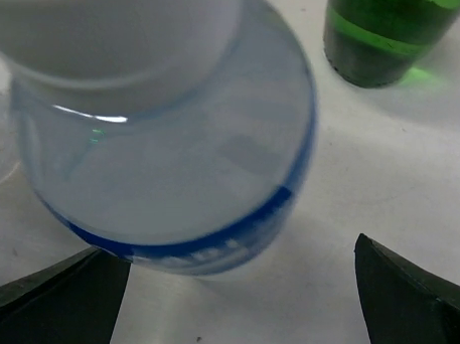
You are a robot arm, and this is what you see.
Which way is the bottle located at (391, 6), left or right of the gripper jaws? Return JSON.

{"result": "right"}

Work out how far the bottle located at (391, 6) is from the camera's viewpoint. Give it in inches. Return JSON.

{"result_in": 7.0}

